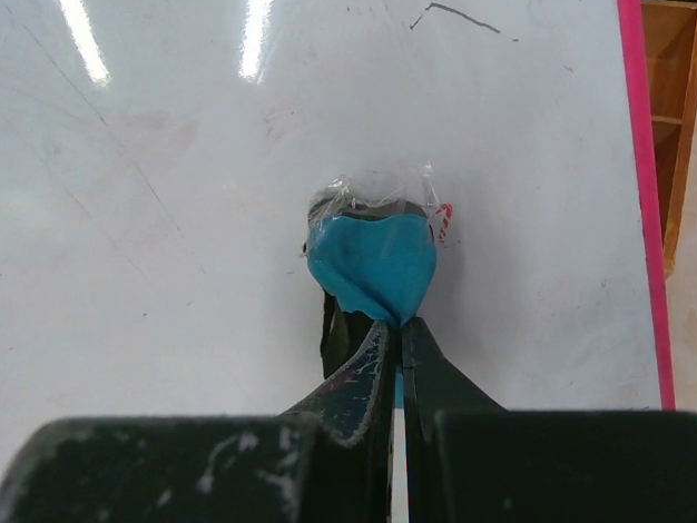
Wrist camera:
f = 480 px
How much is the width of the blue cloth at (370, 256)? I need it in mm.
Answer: 34 mm
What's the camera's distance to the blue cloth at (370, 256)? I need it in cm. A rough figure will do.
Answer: 13 cm
